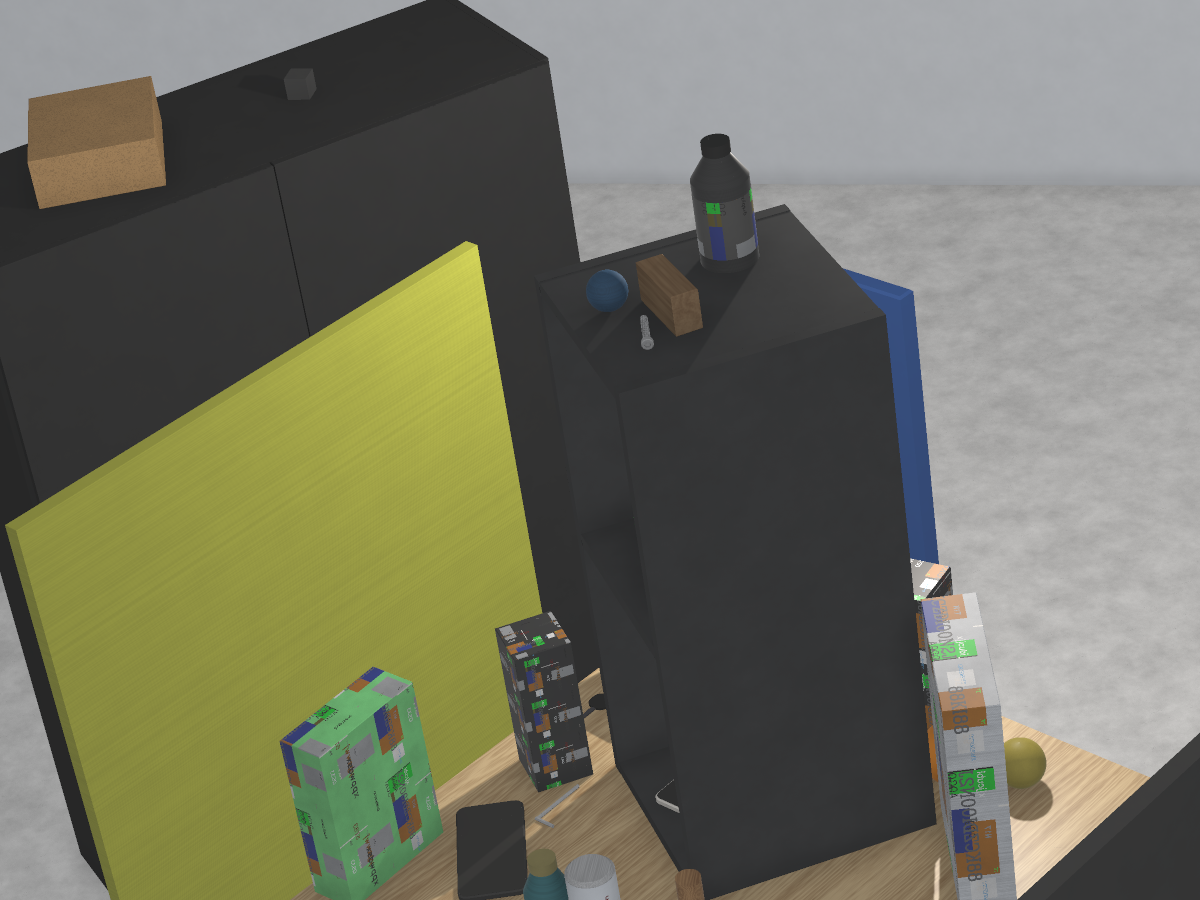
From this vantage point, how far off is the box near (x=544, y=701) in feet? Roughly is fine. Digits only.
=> 12
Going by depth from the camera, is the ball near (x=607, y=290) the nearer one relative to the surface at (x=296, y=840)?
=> Yes.
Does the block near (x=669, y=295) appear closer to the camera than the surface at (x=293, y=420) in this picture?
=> Yes.
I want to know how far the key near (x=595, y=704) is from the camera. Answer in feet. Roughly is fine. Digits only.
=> 12
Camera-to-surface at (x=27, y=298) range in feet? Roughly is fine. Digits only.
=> 14
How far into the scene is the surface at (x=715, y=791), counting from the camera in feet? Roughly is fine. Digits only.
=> 11
